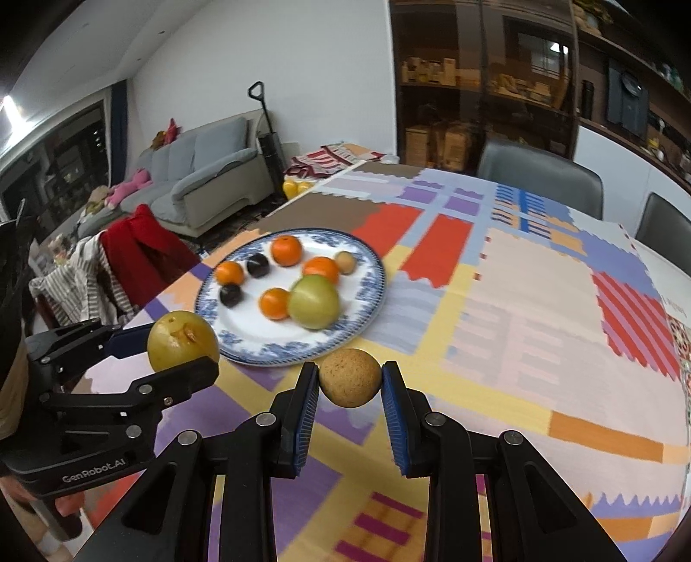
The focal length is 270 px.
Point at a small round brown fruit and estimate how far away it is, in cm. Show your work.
Pixel: (349, 375)
Edge pixels: (319, 378), (381, 378)
Apparent span = 381 - 319 = 62 px
Actual span ≈ 2.7 cm
Depth = focal length · actual span / apparent span = 270 · 2.7 / 62 = 11.8 cm
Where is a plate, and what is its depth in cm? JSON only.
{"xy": [250, 338], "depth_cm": 24.2}
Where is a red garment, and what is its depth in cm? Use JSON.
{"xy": [147, 256], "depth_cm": 43.5}
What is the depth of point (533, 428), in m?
0.159
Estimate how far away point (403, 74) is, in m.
0.907
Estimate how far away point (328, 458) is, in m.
0.166
